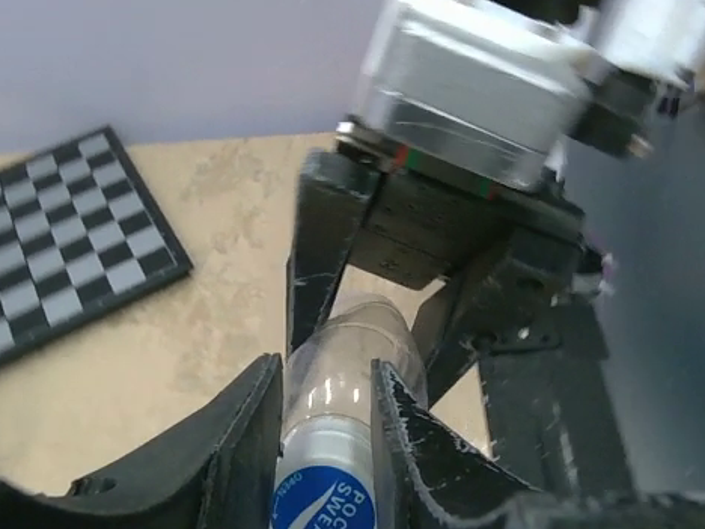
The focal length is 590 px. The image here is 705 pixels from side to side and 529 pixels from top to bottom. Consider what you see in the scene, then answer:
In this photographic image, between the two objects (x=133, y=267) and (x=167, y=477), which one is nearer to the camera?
(x=167, y=477)

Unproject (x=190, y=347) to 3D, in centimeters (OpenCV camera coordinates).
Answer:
(-16.5, 8.4, 59.6)

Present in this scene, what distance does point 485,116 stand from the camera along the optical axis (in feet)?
0.39

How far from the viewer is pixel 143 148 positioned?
813mm

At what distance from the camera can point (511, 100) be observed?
0.12 metres

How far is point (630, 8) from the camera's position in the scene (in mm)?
119

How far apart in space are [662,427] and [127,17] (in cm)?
72.3

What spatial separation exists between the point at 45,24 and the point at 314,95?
33.6cm

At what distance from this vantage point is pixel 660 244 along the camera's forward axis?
62.4cm

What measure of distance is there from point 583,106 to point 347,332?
10.5 cm

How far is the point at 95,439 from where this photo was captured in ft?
1.77

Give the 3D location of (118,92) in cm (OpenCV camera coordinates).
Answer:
(-31.2, -22.9, 78.6)

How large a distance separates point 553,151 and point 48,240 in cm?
68.6

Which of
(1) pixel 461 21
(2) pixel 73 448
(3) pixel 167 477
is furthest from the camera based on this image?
(2) pixel 73 448

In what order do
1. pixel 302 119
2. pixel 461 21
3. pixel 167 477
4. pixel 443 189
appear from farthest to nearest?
pixel 302 119 → pixel 443 189 → pixel 461 21 → pixel 167 477

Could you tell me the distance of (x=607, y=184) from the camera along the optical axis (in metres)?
0.69

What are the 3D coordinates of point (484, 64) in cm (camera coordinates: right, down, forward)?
(2.5, -3.8, 11.3)

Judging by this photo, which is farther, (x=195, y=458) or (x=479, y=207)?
(x=479, y=207)

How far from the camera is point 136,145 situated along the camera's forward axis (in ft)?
2.70

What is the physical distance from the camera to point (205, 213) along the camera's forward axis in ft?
2.37

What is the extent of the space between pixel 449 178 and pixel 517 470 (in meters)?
0.39

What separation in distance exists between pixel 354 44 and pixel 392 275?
558mm

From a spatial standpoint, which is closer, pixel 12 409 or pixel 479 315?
pixel 479 315
